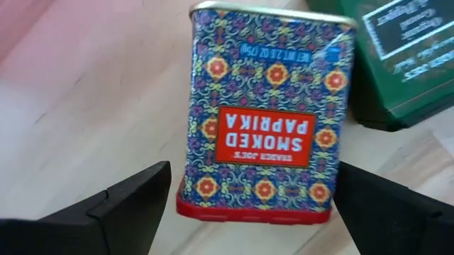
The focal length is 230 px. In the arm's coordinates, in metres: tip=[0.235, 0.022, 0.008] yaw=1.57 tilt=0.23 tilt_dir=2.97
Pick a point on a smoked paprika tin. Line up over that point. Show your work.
Smoked paprika tin: pixel (262, 112)
Going straight down, the gripper lands at: (250, 169)
Gap right in the image ≈ 0.001 m
Gap up in the image ≈ 0.029 m
Image right, in the arm's axes = (cos(yaw), sin(yaw)) = (cos(1.57), sin(1.57)) = (0.001, 1.000)
Image up, in the arm's axes = (-sin(yaw), cos(yaw)) = (-1.000, 0.001)
Move = gap right * image right + gap up * image up = 0.001 * (0.001, 1.000) + 0.029 * (-1.000, 0.001) = (-0.029, 0.001) m
Target = tip + move = (0.235, 0.022) + (-0.029, 0.001) = (0.206, 0.023) m
Distance to move = sqrt((-0.029)^2 + 0.001^2) = 0.029 m
Lined up before moving (within 0.02 m)? 0.029 >= 0.02, so no
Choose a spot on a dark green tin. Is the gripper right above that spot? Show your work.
Dark green tin: pixel (401, 64)
Going straight down, the gripper lands at: (250, 169)
Gap right in the image ≈ 0.064 m
Gap up in the image ≈ 0.049 m
Image right, in the arm's axes = (cos(yaw), sin(yaw)) = (cos(1.57), sin(1.57)) = (0.001, 1.000)
Image up, in the arm's axes = (-sin(yaw), cos(yaw)) = (-1.000, 0.001)
Move = gap right * image right + gap up * image up = 0.064 * (0.001, 1.000) + 0.049 * (-1.000, 0.001) = (-0.049, 0.064) m
Target = tip + move = (0.235, 0.022) + (-0.049, 0.064) = (0.186, 0.086) m
Distance to move = sqrt((-0.049)^2 + 0.064^2) = 0.081 m
Lined up (within 0.02 m)? 0.081 >= 0.02, so no
